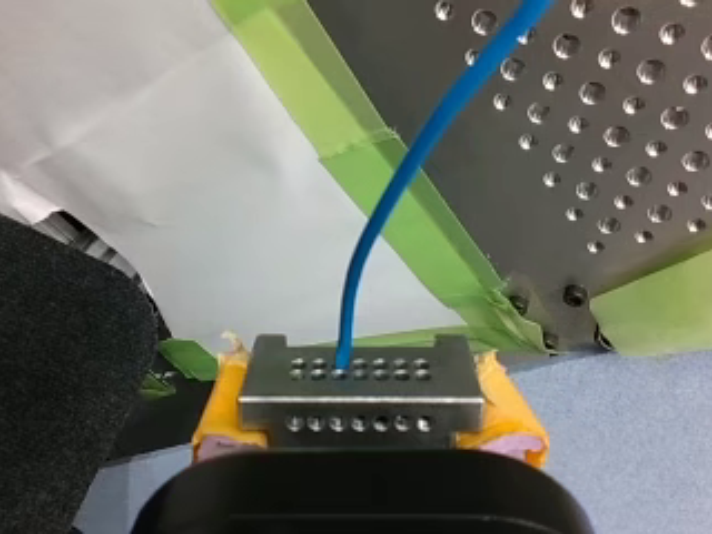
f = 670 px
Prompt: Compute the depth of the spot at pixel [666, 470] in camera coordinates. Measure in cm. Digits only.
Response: 36.9

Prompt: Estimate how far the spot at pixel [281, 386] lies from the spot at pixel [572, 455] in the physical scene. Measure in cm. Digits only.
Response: 31.4

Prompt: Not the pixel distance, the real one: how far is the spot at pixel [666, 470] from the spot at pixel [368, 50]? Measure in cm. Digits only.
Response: 27.9

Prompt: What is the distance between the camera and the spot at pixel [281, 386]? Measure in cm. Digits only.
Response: 11.4

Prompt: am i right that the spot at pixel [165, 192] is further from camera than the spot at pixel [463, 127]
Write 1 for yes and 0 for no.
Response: 1

